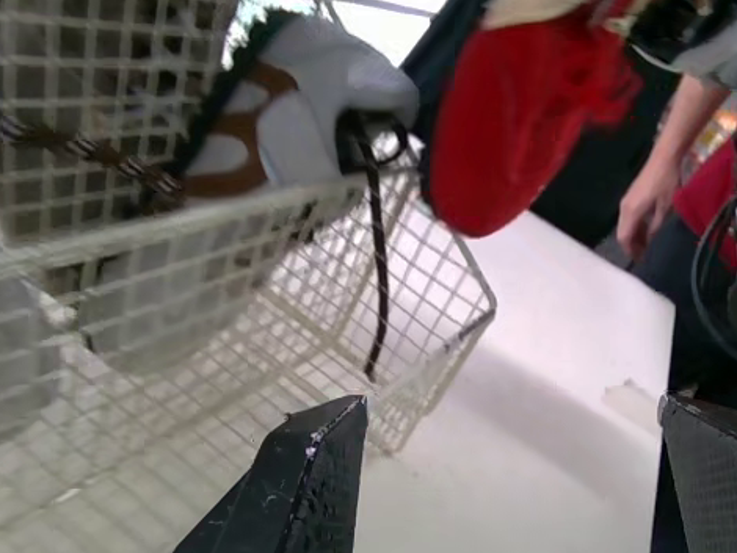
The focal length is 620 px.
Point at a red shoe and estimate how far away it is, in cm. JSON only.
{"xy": [529, 85], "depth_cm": 20.2}
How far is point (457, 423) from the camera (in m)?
0.40
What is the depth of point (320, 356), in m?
0.38
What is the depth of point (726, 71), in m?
0.30
